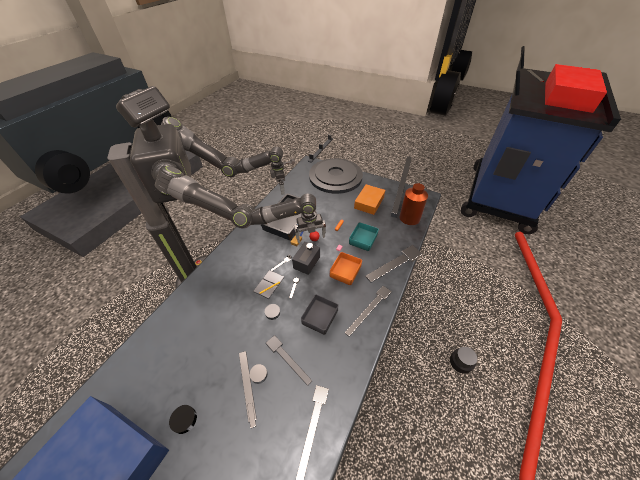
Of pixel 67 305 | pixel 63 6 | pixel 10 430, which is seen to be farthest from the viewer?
pixel 63 6

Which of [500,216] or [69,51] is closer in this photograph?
[500,216]

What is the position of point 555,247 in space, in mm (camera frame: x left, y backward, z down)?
(-2125, -2688, 68)

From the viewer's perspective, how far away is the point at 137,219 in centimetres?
299.4

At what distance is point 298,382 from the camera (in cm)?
115.2

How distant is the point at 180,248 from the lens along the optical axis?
180.9 centimetres

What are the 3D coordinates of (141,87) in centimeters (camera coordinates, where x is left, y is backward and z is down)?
(165.1, -275.6, -141.1)

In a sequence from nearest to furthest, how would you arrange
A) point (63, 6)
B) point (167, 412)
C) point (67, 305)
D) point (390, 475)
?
point (167, 412) < point (390, 475) < point (67, 305) < point (63, 6)

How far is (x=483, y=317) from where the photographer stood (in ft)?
7.36

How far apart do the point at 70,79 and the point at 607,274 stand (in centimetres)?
461.1

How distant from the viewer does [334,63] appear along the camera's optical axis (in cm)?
450.2

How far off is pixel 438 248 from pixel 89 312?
2925 millimetres

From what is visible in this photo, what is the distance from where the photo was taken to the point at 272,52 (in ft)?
15.89

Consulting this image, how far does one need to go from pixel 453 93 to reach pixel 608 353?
11.088 ft

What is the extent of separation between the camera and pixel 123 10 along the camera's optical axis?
3.55 meters

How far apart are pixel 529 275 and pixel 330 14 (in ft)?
13.36

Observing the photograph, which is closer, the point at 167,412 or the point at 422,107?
the point at 167,412

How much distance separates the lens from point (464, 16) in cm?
390.1

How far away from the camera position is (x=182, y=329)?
1303 mm

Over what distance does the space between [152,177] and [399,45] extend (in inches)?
154.25

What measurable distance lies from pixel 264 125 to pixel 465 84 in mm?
3551

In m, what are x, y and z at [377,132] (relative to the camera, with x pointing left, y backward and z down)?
(-0.788, -4.084, -1.473)

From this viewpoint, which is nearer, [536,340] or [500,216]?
[536,340]
